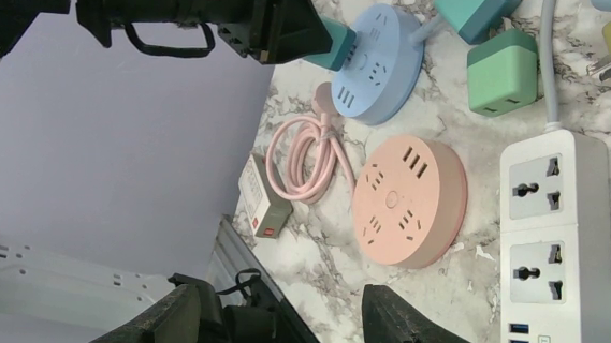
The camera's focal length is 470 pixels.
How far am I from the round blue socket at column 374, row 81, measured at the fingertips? Something like 12.6in.
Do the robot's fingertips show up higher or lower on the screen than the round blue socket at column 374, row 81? In the picture, the robot's fingertips appear lower than the round blue socket at column 374, row 81.
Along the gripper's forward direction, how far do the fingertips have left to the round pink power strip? Around 7.2in to go.
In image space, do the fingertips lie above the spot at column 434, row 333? Yes.
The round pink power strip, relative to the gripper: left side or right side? I'm going with right.
